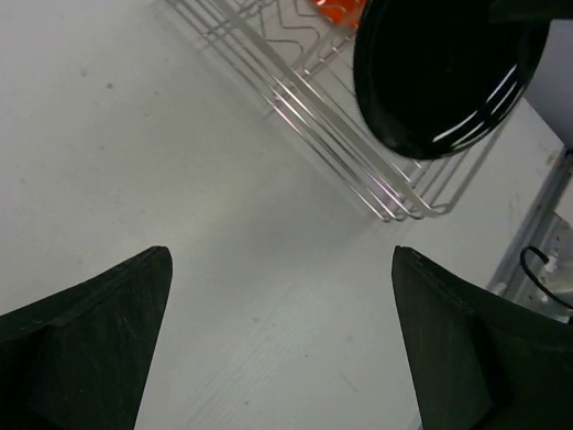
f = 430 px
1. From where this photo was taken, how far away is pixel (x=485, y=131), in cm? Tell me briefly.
Seen from the camera, pixel (x=485, y=131) lies at a depth of 29.2 cm.
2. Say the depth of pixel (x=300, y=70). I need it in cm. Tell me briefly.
In this image, the depth of pixel (x=300, y=70) is roughly 54.7 cm.
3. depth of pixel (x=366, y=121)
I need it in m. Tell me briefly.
The depth of pixel (x=366, y=121) is 0.261 m.
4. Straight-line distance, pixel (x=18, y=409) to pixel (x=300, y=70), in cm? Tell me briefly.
Pixel (x=18, y=409) and pixel (x=300, y=70) are 52.6 cm apart.
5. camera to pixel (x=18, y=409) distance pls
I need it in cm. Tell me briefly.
The distance between the lens and pixel (x=18, y=409) is 7.1 cm.
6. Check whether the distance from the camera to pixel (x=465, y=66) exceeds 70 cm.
no
